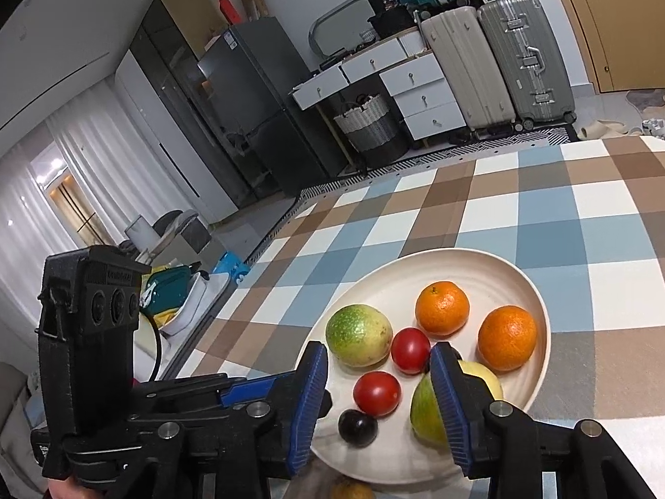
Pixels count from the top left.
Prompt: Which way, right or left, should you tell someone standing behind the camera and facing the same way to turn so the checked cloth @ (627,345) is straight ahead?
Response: right

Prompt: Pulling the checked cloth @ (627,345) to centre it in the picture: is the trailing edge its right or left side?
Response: right

